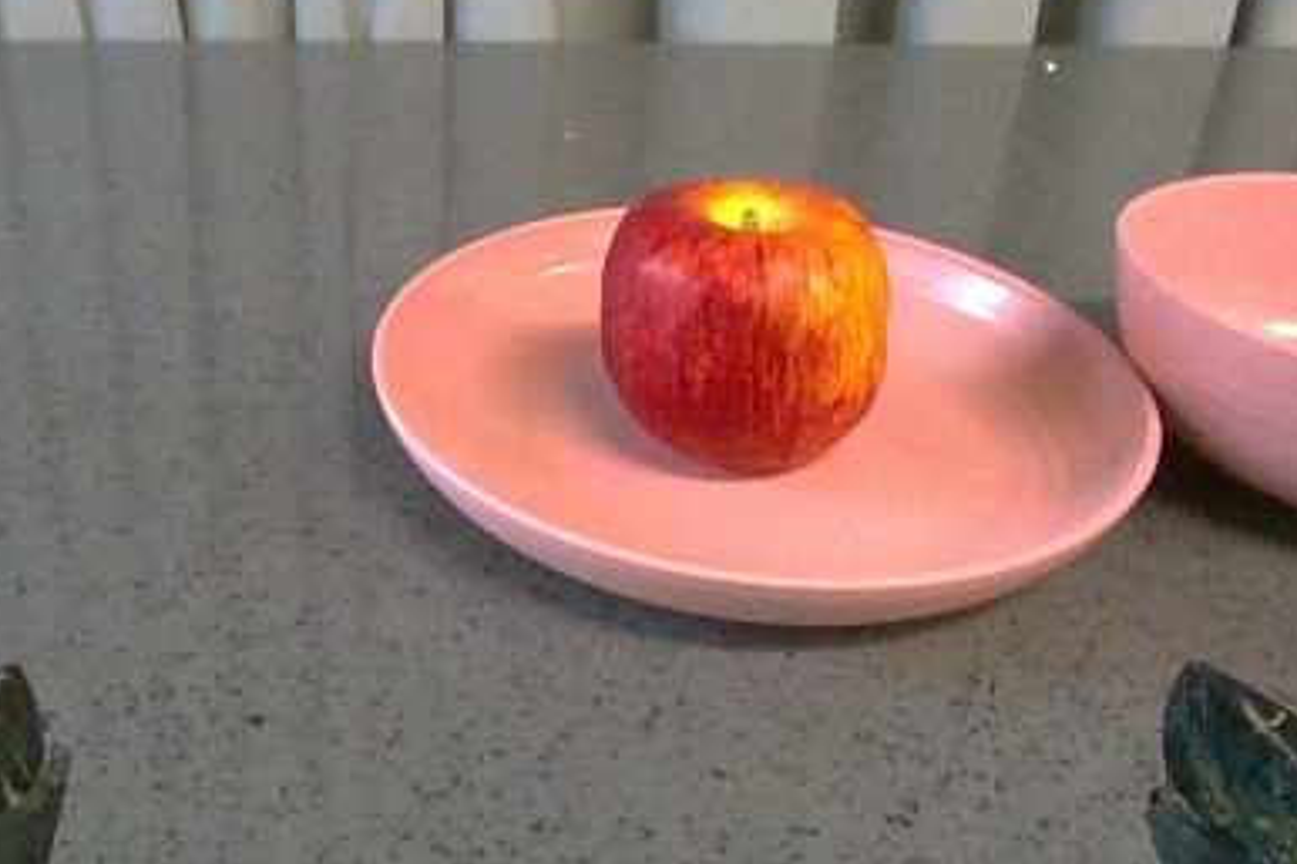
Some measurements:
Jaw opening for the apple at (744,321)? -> 6.5 centimeters
